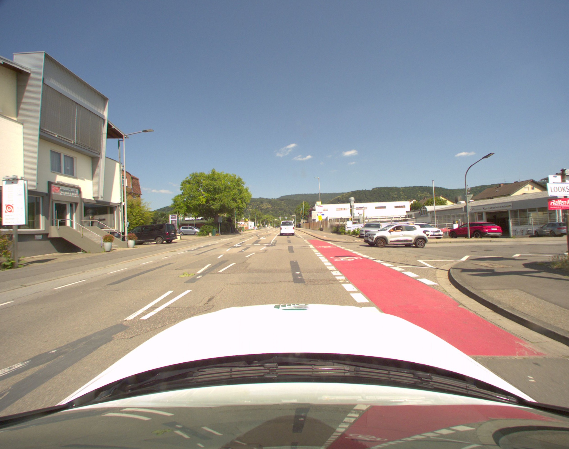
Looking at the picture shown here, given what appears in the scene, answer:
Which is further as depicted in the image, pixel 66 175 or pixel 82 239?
pixel 66 175

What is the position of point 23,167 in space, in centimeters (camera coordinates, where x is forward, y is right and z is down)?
(1345, -1674, -351)

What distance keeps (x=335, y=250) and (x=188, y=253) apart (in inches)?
353

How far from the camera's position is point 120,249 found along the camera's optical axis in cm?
1605

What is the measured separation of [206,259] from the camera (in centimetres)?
976

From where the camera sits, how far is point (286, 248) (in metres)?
13.5

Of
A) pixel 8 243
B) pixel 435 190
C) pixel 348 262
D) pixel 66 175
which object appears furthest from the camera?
pixel 435 190

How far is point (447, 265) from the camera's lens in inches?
273

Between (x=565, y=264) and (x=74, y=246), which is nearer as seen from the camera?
(x=565, y=264)

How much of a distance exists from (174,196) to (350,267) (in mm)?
38615

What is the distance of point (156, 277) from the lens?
264 inches

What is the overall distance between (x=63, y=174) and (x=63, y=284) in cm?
1473

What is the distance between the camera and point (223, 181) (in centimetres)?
3523

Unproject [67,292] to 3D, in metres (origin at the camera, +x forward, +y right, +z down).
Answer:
(5.66, -5.88, 1.81)

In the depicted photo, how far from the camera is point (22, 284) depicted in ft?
23.4

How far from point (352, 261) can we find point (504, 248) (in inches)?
363

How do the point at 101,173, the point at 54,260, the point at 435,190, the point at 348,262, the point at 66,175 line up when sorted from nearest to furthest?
the point at 348,262 → the point at 54,260 → the point at 66,175 → the point at 101,173 → the point at 435,190

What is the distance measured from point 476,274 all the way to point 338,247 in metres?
7.96

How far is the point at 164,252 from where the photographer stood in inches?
604

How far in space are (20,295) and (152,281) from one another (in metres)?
3.29

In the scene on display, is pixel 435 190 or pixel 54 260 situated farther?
pixel 435 190

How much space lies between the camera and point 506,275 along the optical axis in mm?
4895

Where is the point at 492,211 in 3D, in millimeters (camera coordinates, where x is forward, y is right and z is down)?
(37393, 35784, -1963)
